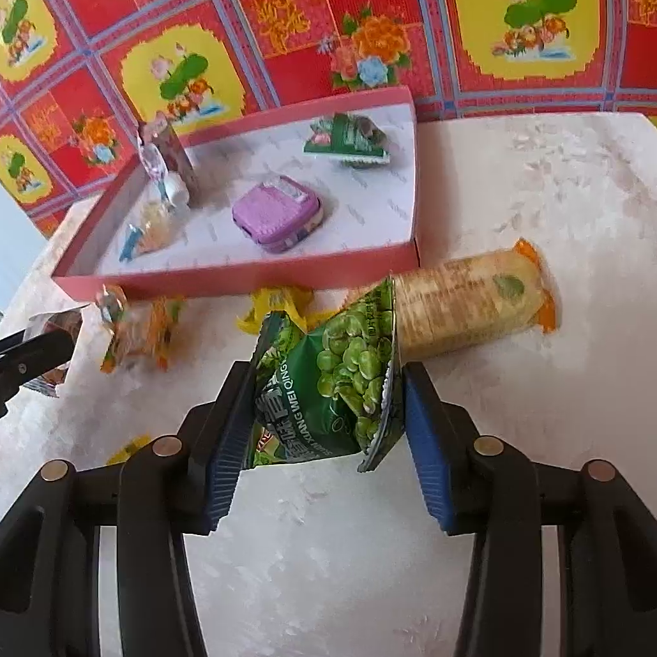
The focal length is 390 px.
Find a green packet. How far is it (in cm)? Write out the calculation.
Position in the image: (328, 387)
Edge pixels: (257, 371), (399, 376)
Size in pixels = √((399 - 257)² + (376 - 371)²) = 142 px
True size ≈ 4.2 cm
Distance = focal length × true size / size in pixels = 390 × 4.2 / 142 = 11.5 cm
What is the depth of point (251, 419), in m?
0.10
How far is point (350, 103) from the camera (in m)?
0.30
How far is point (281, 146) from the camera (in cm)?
32.5
